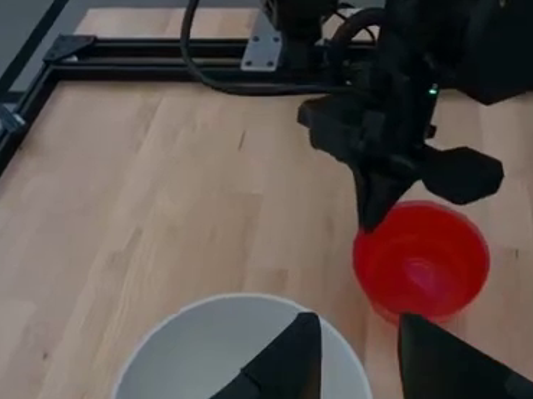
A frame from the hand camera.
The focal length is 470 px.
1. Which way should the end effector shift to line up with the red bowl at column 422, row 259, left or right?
right
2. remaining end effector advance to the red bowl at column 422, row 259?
32.5 cm
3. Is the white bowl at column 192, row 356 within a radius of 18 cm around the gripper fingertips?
no
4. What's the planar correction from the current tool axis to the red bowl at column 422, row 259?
right: 8.6 cm, down: 10.3 cm
